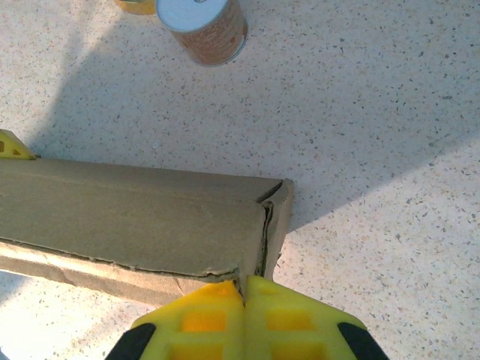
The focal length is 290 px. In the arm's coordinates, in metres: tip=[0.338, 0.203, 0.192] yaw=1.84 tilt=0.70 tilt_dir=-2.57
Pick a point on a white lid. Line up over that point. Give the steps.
White lid: at (204, 23)
Where the gripper would land: (294, 260)
Error right in the image ≈ -0.064 m
Error up in the image ≈ 0.205 m
Image right, in the arm's axes = (cos(yaw), sin(yaw)) = (cos(1.84), sin(1.84)) = (-0.266, 0.964)
Image up, in the arm's axes = (-sin(yaw), cos(yaw)) = (-0.964, -0.266)
Move = error right * image right + error up * image up = -0.064 * (-0.266, 0.964) + 0.205 * (-0.964, -0.266) = (-0.181, -0.116) m
New position = tip + move = (0.338, 0.203) + (-0.181, -0.116) = (0.157, 0.087) m
Length of the move = sqrt((-0.181)^2 + (-0.116)^2) = 0.215 m
Lined up to begin with (within 0.02 m)? 0.215 >= 0.02, so no
